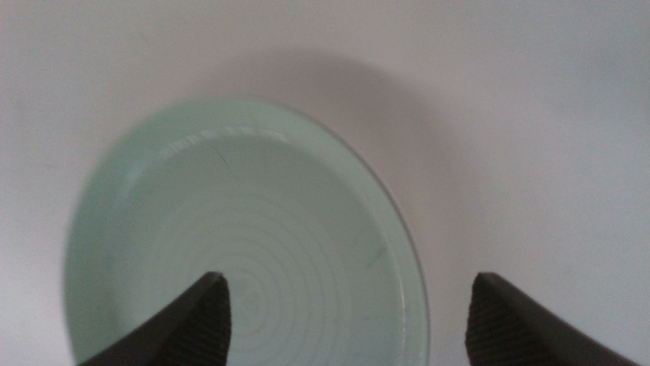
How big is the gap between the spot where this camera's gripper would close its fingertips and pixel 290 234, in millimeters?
95

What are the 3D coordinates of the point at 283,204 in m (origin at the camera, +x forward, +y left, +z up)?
(0.211, 0.019, -0.011)

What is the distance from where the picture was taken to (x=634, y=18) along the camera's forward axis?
0.174 meters

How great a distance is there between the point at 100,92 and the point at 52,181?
62 millimetres

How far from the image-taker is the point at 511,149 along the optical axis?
0.620 feet

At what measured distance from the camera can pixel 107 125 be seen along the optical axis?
0.256m

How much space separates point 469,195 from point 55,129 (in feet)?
0.766

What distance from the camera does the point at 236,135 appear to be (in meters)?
0.217

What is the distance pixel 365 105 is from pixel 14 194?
0.223 m

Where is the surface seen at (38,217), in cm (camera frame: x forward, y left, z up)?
(27.4, 17.0, -2.1)

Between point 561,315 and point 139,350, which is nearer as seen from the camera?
point 139,350

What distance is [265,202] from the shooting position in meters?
0.215

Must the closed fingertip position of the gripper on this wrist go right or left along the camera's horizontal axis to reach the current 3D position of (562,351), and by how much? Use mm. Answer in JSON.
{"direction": "right", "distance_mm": 34}

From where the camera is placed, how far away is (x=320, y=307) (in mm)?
208

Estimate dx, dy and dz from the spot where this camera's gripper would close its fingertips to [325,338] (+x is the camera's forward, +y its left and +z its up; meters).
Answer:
(0.090, 0.006, -0.039)

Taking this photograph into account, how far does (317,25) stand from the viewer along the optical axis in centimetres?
21.5

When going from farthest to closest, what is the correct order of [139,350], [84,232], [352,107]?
1. [84,232]
2. [352,107]
3. [139,350]

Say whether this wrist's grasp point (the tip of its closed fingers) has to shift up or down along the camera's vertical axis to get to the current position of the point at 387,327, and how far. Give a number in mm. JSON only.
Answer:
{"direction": "down", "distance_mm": 31}

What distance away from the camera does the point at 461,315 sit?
0.199 metres

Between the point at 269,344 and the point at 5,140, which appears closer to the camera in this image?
the point at 269,344

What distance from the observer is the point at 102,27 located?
0.255 m

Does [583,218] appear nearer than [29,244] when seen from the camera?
Yes

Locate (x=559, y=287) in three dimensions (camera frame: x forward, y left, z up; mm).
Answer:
(185, -94, -42)

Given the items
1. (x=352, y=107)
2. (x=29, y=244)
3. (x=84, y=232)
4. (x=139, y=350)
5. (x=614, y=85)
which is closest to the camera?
(x=139, y=350)

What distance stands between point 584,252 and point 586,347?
0.377 feet

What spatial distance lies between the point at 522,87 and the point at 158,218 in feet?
0.595

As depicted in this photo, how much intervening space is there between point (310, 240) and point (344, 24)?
0.099m
